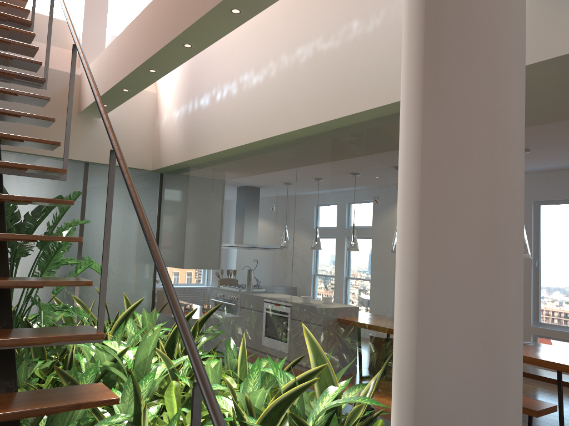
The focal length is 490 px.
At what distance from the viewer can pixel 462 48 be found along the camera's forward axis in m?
1.24

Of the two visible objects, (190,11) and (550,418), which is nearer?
(190,11)

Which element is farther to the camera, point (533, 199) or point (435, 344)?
point (533, 199)

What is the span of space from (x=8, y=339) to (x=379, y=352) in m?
1.76

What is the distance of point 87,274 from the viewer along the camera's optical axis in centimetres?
479

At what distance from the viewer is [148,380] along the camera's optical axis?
7.95ft

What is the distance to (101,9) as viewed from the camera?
4918 millimetres

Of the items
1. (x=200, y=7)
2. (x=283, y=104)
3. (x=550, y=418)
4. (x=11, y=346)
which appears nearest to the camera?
(x=11, y=346)

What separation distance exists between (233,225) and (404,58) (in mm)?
2728

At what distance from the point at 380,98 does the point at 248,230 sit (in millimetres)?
1615

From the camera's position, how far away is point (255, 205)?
146 inches

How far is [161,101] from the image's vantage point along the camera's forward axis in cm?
505

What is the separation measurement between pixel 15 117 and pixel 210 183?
1861mm

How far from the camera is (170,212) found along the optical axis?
499 cm

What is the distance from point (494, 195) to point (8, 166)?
2.08 m

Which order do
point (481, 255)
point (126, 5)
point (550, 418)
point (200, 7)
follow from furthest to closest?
point (126, 5) > point (550, 418) > point (200, 7) > point (481, 255)

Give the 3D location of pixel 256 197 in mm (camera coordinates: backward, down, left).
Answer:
(-3707, -119, 211)

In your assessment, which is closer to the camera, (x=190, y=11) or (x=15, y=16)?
(x=190, y=11)

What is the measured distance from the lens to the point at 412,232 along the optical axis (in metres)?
1.28

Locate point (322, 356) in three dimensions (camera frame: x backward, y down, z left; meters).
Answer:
(-2.25, 0.66, -0.17)

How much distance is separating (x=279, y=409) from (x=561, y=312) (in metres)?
5.64

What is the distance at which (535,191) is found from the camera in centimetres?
663

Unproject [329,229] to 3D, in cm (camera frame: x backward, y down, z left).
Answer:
(-300, 10, -28)
